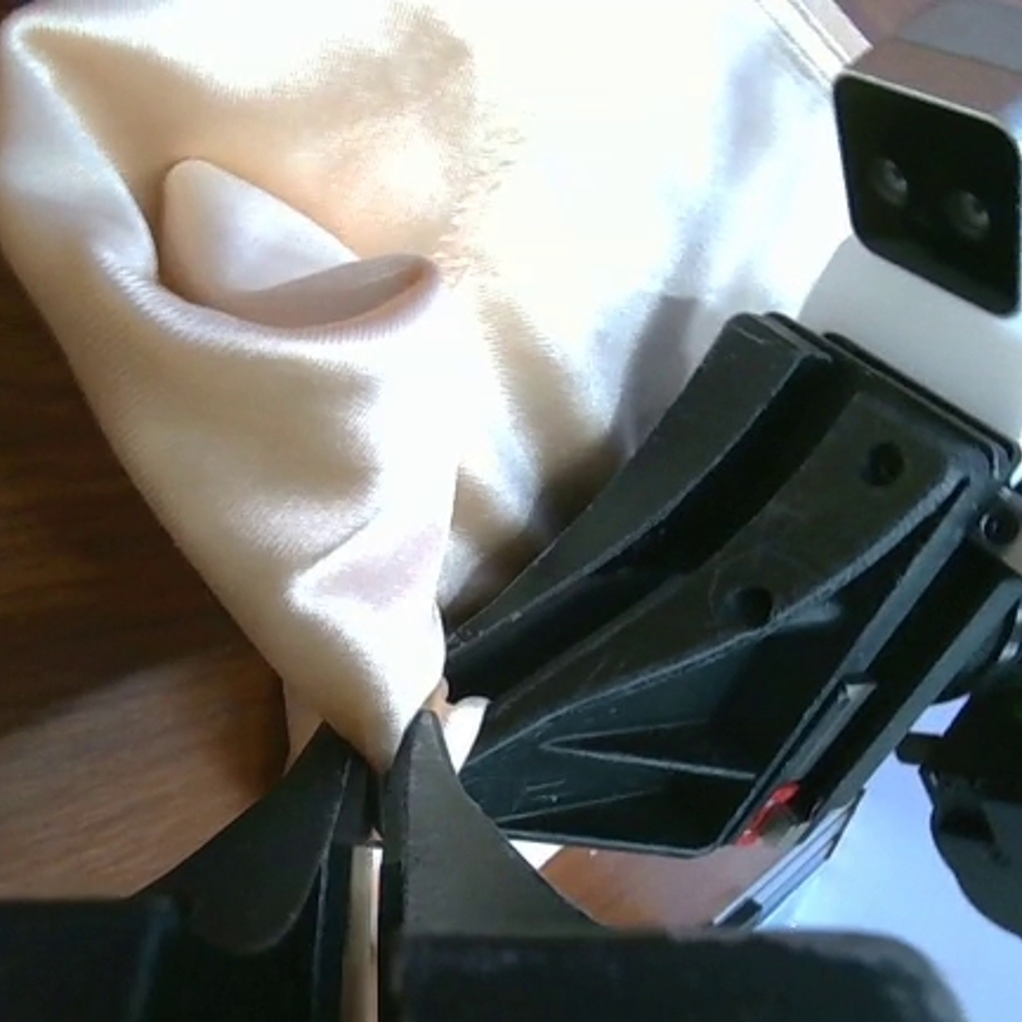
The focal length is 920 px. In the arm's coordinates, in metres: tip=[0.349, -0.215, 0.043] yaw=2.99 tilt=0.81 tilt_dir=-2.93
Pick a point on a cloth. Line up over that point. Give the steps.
Cloth: at (378, 270)
Spot straight below the gripper: (270, 641)
Gap right in the image ≈ 0.014 m
Gap up in the image ≈ 0.067 m
Image right, in the arm's axes = (cos(yaw), sin(yaw)) = (cos(2.99), sin(2.99)) = (-0.989, 0.151)
Image up, in the arm's axes = (-sin(yaw), cos(yaw)) = (-0.151, -0.989)
Move = gap right × image right + gap up × image up = 0.014 × (-0.989, 0.151) + 0.067 × (-0.151, -0.989) = (-0.024, -0.064) m
New position = tip + move = (0.349, -0.215) + (-0.024, -0.064) = (0.325, -0.279) m
Distance to move = √((-0.024)² + (-0.064)²) = 0.068 m
Lined up before moving (within 0.02 m)? 0.068 ≥ 0.02, so no
